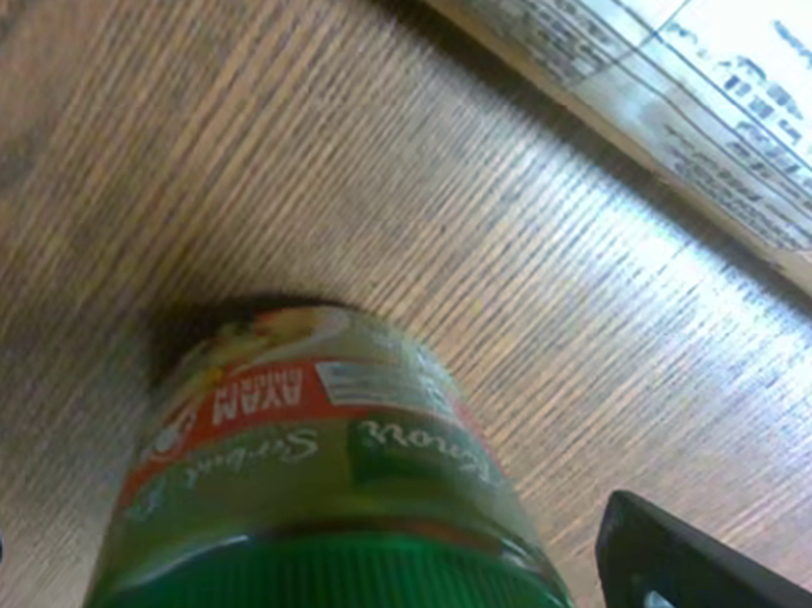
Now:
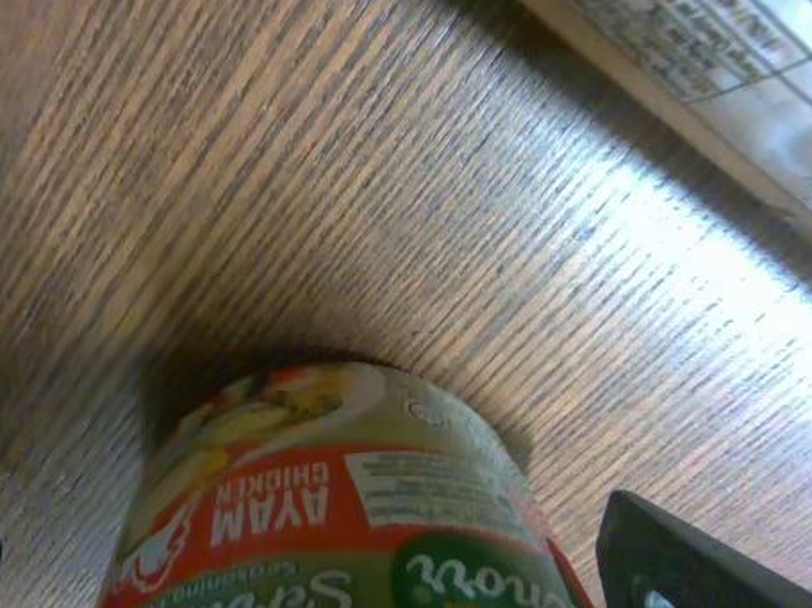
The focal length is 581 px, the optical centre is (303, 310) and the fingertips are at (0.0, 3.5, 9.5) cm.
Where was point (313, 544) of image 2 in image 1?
[290, 416]
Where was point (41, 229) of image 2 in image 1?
[68, 197]
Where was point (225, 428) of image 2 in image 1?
[220, 353]
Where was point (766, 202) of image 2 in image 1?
[648, 169]
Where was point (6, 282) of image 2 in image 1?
[38, 243]
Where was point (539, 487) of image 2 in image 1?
[489, 422]
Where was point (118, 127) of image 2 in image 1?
[130, 113]
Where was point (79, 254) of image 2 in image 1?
[98, 218]
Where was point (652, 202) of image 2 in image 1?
[564, 171]
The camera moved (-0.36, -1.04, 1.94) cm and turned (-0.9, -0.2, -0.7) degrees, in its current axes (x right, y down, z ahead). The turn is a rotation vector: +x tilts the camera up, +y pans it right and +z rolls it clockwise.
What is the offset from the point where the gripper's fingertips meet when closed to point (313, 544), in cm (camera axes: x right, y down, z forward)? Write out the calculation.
Match in image 1: (290, 416)
Lens distortion: small
Without the rotation = (290, 416) rotated by (0.9, 0.2, 0.7) degrees = (291, 406)
Disparity in y = 406 - 544 = -138 px
Pixels from centre = 406 - 310 = 96 px
Depth = (focal length · move down - pixels from centre · move ahead) / disparity = (581 · (-1.04) - 96 · 1.94) / (-138) = (-604.24 - 186.24) / (-138) = -790.48 / (-138) = 5.7 cm
Right of the camera = (x - centre x) · depth / focal length = (313 - 303) · 5.7 / 581 = 0.1 cm
Down from the camera = (y - centre y) · depth / focal length = (544 - 310) · 5.7 / 581 = 2.3 cm
Offset = (right, down, depth) - fingertips = (0.1, 2.3, 5.7) - (0.0, 3.5, 9.5) = (0.1, -1.2, -3.8) cm
Would the fingertips close on that exact spot? no
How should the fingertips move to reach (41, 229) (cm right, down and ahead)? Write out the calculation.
Match in image 1: (68, 197)
Lens distortion: small
Without the rotation = (68, 197) rotated by (0.9, 0.2, 0.7) degrees = (71, 185)
Disparity in y = 185 - 229 = -44 px
Pixels from centre = 185 - 310 = -125 px
Depth = (focal length · move down - pixels from centre · move ahead) / disparity = (581 · (-1.04) - (-125) · 1.94) / (-44) = (-604.24 - (-242.5)) / (-44) = -361.74 / (-44) = 8.2 cm
Right of the camera = (x - centre x) · depth / focal length = (41 - 303) · 8.2 / 581 = -3.7 cm
Down from the camera = (y - centre y) · depth / focal length = (229 - 310) · 8.2 / 581 = -1.1 cm
Offset = (right, down, depth) - fingertips = (-3.7, -1.1, 8.2) - (0.0, 3.5, 9.5) = (-3.7, -4.6, -1.3) cm
Would the fingertips close on that exact spot? no
